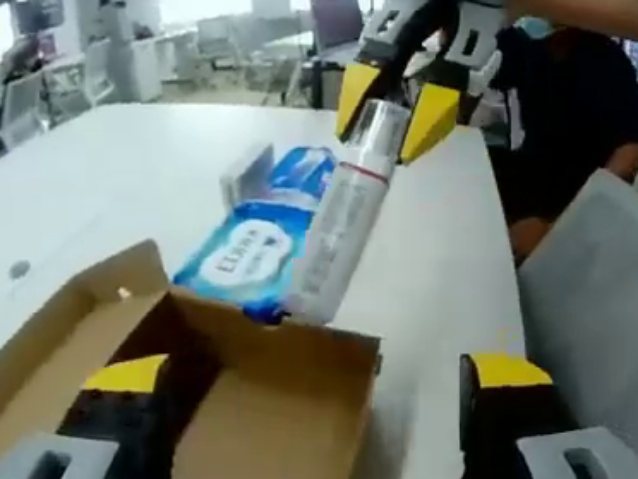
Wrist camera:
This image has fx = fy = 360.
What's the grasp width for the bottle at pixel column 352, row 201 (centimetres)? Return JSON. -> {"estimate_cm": 3}
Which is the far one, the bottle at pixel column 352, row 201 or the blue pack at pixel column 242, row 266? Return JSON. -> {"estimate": "blue pack"}
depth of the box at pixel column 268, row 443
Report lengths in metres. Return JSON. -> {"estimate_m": 0.22}
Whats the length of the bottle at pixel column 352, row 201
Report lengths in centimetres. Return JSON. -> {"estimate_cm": 12}
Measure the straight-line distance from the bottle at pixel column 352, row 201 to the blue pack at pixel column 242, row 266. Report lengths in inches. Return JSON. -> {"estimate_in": 7}
